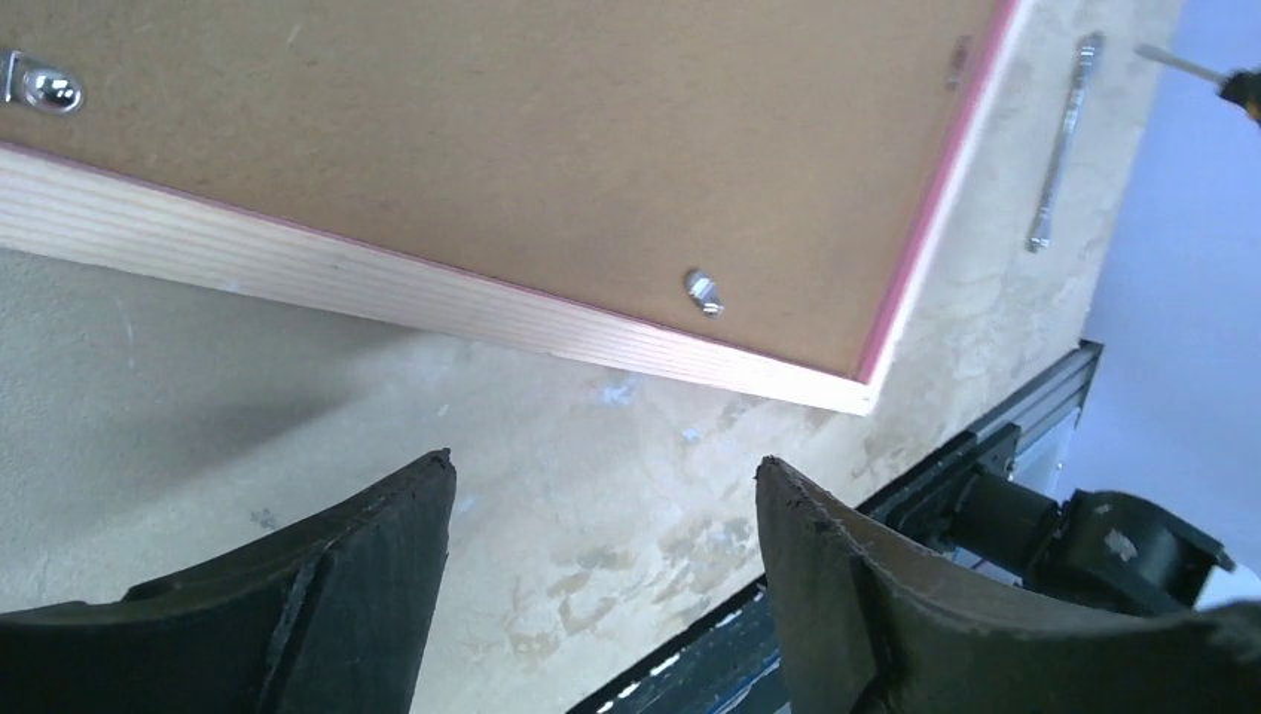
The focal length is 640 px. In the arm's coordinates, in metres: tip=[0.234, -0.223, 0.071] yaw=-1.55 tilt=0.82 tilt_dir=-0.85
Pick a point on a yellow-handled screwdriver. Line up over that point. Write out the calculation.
Yellow-handled screwdriver: pixel (1232, 89)
Where the gripper would land: (489, 392)
Gap right in the picture ≈ 0.326 m
Gap up in the picture ≈ 0.094 m
Picture right, in the arm's axes = (cos(yaw), sin(yaw)) = (cos(-1.55), sin(-1.55)) = (0.021, -1.000)
Picture up, in the arm's axes = (-sin(yaw), cos(yaw)) = (1.000, 0.021)
Move = gap right * picture right + gap up * picture up = 0.326 * (0.021, -1.000) + 0.094 * (1.000, 0.021) = (0.101, -0.324) m
Target = tip + move = (0.234, -0.223) + (0.101, -0.324) = (0.335, -0.547) m
Length of the move = sqrt(0.101^2 + (-0.324)^2) = 0.339 m
Lined up to begin with (within 0.02 m)? 0.339 >= 0.02, so no
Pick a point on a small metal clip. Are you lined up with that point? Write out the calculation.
Small metal clip: pixel (702, 289)
Where the gripper would land: (489, 392)
Gap right in the picture ≈ 0.075 m
Gap up in the picture ≈ 0.023 m
Picture right, in the arm's axes = (cos(yaw), sin(yaw)) = (cos(-1.55), sin(-1.55)) = (0.021, -1.000)
Picture up, in the arm's axes = (-sin(yaw), cos(yaw)) = (1.000, 0.021)
Move = gap right * picture right + gap up * picture up = 0.075 * (0.021, -1.000) + 0.023 * (1.000, 0.021) = (0.025, -0.075) m
Target = tip + move = (0.234, -0.223) + (0.025, -0.075) = (0.259, -0.298) m
Length of the move = sqrt(0.025^2 + (-0.075)^2) = 0.079 m
Lined up (within 0.02 m)? 0.079 >= 0.02, so no
